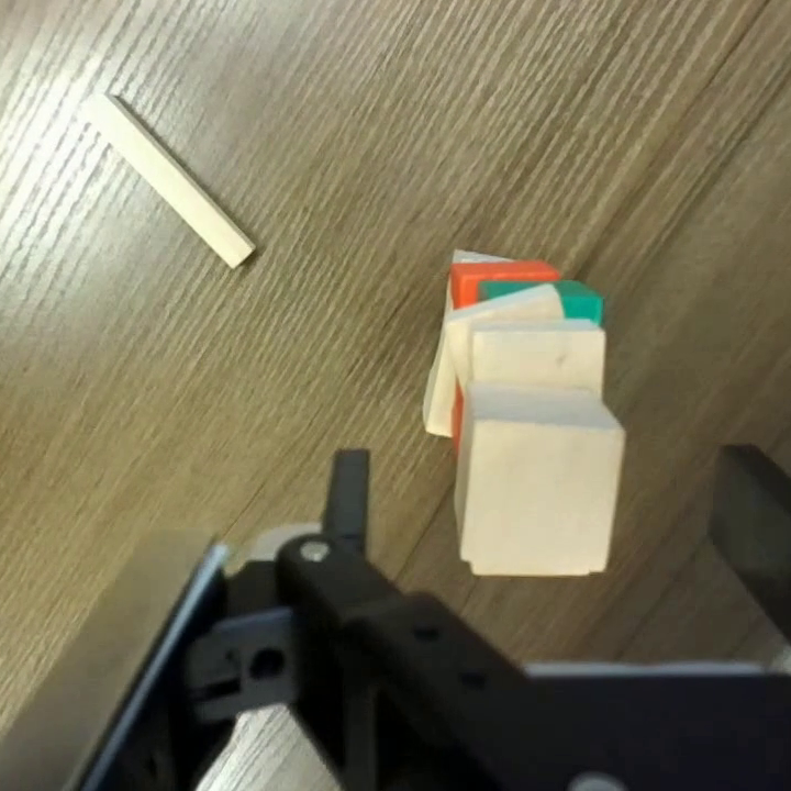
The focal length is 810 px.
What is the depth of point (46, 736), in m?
0.082
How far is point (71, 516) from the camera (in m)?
0.320
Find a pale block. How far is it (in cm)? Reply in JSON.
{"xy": [543, 435], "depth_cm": 19.0}
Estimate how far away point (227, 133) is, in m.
0.279
